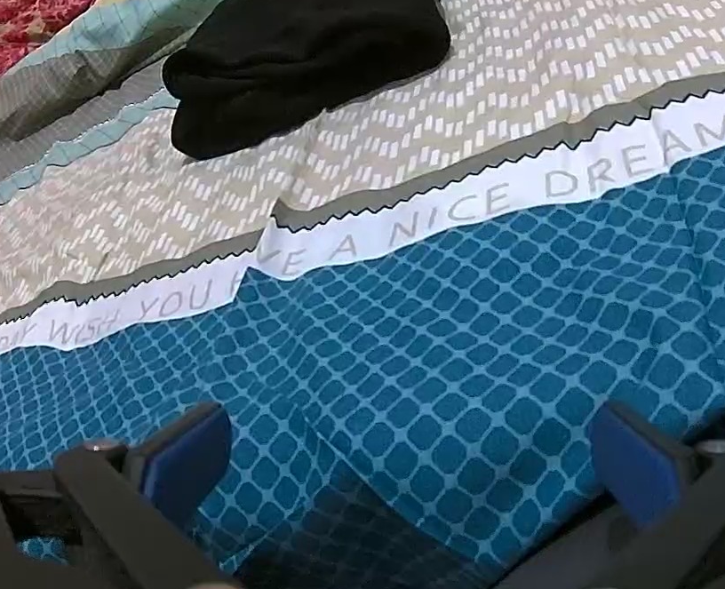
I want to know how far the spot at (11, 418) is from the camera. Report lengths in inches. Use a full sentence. The camera sees the spot at (11, 418) at a depth of 13.4 in.
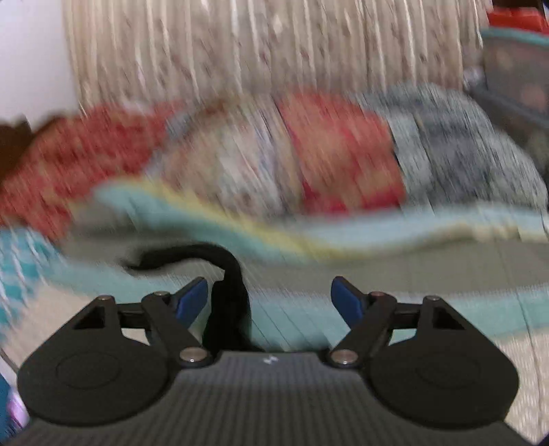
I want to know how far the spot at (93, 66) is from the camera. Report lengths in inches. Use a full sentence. The camera sees the spot at (93, 66) at a depth of 34.4 in.
